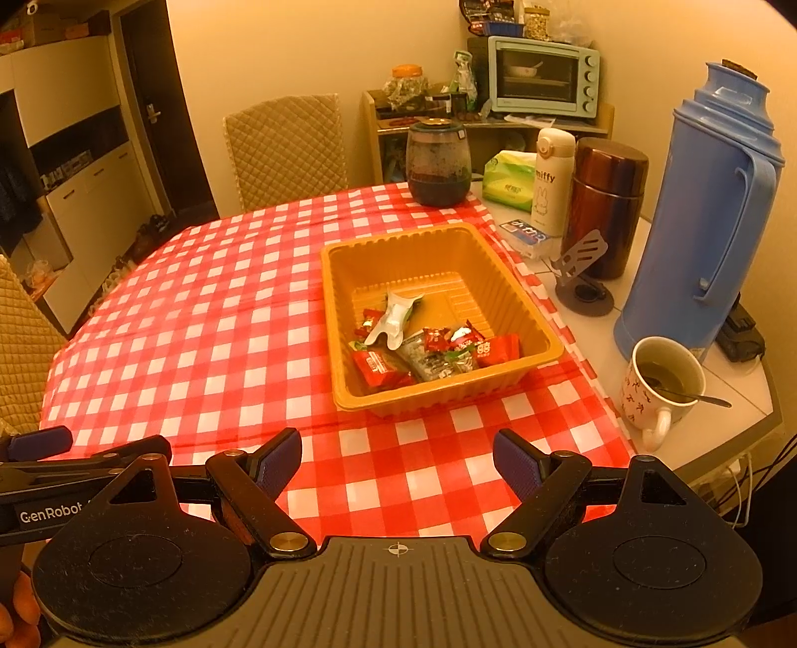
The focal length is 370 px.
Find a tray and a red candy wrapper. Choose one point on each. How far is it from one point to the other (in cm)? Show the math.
Tray: at (449, 264), depth ≈ 52.4 cm
Red candy wrapper: at (499, 349), depth ≈ 37.5 cm
Gap in the image plane ≈ 12.4 cm
Depth gap = 52.4 - 37.5 = 14.9 cm
Straight-line distance = sqrt(gap in the image plane^2 + depth gap^2) = sqrt(12.4^2 + 14.9^2) = 19.4 cm
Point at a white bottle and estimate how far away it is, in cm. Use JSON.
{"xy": [554, 145], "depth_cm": 47.9}
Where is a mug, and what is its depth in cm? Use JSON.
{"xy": [654, 412], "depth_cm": 28.2}
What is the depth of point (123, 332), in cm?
50.6
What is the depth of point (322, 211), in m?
0.724
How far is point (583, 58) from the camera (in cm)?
92.1
